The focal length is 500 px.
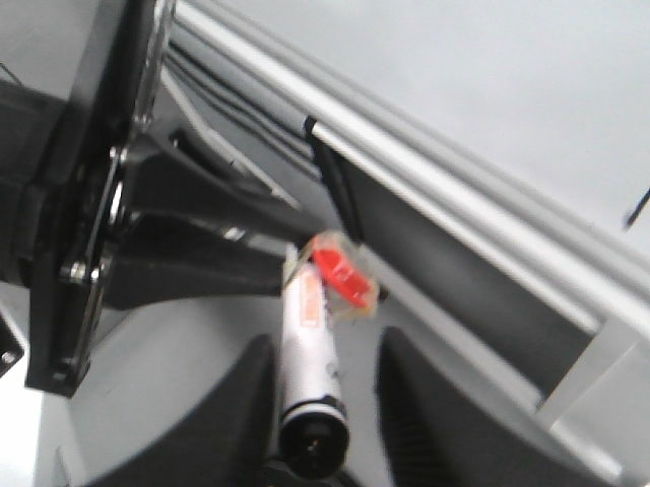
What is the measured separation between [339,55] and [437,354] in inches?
33.52

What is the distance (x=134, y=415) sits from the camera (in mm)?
1152

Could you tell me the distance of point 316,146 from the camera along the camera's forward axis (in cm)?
50.9

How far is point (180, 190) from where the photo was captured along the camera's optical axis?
0.535 ft

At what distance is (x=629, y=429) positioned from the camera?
44.0 centimetres

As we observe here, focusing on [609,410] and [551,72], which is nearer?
[551,72]

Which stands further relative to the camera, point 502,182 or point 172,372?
point 172,372

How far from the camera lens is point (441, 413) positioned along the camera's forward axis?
0.078m

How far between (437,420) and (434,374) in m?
0.015

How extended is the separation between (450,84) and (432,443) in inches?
8.82

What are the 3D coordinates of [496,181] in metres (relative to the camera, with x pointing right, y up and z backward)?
(0.096, 0.030, -0.286)

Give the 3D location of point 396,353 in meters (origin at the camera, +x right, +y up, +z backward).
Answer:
(0.013, -0.024, -0.098)

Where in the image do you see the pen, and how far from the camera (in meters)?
(310,355), 0.114 meters

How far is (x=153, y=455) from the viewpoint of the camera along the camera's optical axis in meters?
0.068

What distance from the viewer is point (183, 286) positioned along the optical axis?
0.585 feet

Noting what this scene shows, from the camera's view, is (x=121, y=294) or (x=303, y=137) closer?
(x=121, y=294)

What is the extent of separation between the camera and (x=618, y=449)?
502 millimetres

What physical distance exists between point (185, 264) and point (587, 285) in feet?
0.776
